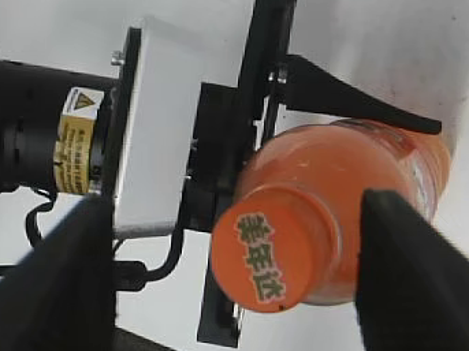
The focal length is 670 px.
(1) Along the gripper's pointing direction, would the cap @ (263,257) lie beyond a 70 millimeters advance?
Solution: no
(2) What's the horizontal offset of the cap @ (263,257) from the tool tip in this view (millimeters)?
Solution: The sideways correction needed to align the end effector with the cap @ (263,257) is 6 millimeters right.
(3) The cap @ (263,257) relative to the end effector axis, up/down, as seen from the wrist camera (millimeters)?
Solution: The up/down move of the end effector in its own frame that lines it up with the cap @ (263,257) is 29 millimeters down.
